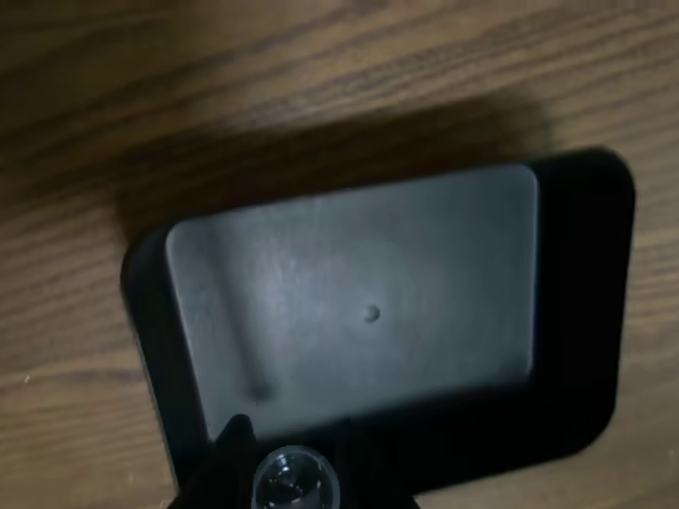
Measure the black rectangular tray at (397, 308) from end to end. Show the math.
Real span ≈ 18.2 cm
Edge pixels: (149, 379), (622, 301)
Span in pixels = √((622 - 149)² + (379 - 301)²) = 479 px
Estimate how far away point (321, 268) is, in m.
0.203
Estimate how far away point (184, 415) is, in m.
0.193
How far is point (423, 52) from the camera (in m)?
0.187
